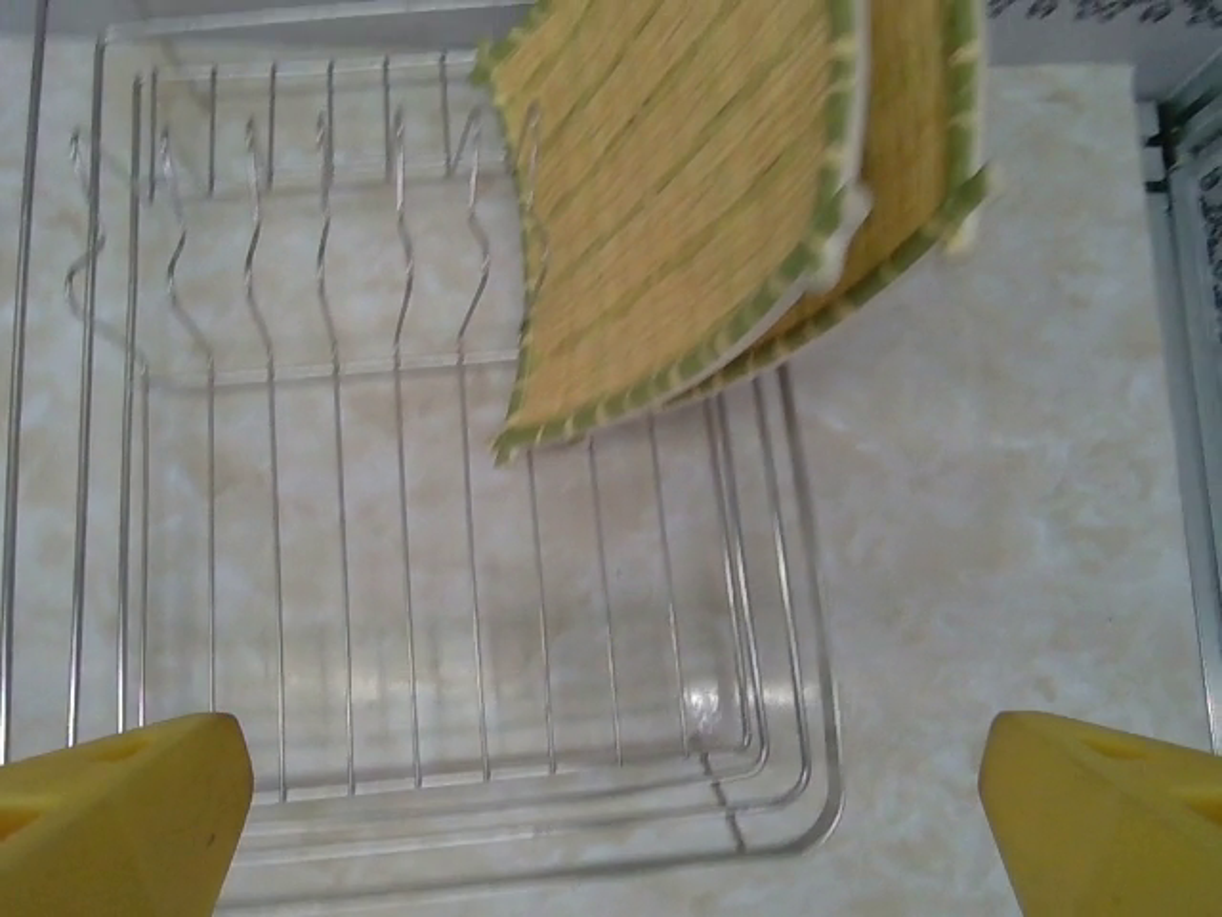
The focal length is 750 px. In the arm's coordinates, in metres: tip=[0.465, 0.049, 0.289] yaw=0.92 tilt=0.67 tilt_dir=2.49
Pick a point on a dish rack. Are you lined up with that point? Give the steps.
Dish rack: at (545, 667)
Spot straight below the gripper: (612, 663)
Gap right in the image ≈ -0.032 m
Gap up in the image ≈ -0.002 m
Image right, in the arm's axes = (cos(yaw), sin(yaw)) = (cos(0.92), sin(0.92)) = (0.606, 0.796)
Image up, in the arm's axes = (-sin(yaw), cos(yaw)) = (-0.796, 0.606)
Move = gap right × image right + gap up × image up = -0.032 × (0.606, 0.796) + (-0.002) × (-0.796, 0.606) = (-0.018, -0.027) m
Target = tip + move = (0.465, 0.049) + (-0.018, -0.027) = (0.447, 0.022) m
Length of the move = √((-0.018)² + (-0.027)²) = 0.032 m
Lined up (within 0.02 m)? 0.032 ≥ 0.02, so no
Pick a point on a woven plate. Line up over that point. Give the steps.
Woven plate: at (694, 151)
Spot straight below the gripper: (612, 663)
Gap right in the image ≈ 0.028 m
Gap up in the image ≈ 0.172 m
Image right, in the arm's axes = (cos(yaw), sin(yaw)) = (cos(0.92), sin(0.92)) = (0.606, 0.796)
Image up, in the arm's axes = (-sin(yaw), cos(yaw)) = (-0.796, 0.606)
Move = gap right × image right + gap up × image up = 0.028 × (0.606, 0.796) + 0.172 × (-0.796, 0.606) = (-0.120, 0.127) m
Target = tip + move = (0.465, 0.049) + (-0.120, 0.127) = (0.345, 0.176) m
Length of the move = √((-0.120)² + 0.127²) = 0.175 m
Lined up to begin with (within 0.02 m)? 0.175 ≥ 0.02, so no
